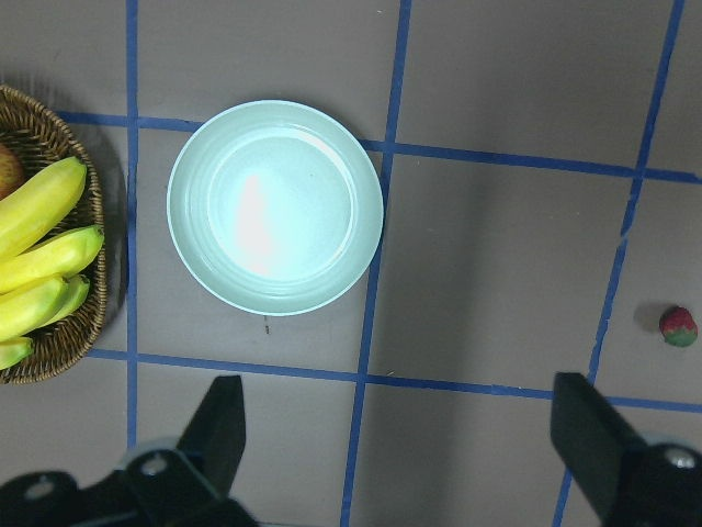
How far off is the plate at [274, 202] from whoever took this picture? I need it in cm. 47.8cm.
Do I correct left or right to get aligned with the plate? Left.
The plate relative to the end effector axis, up/down, as seen from the wrist camera? I need it in cm. Up by 2.6cm.
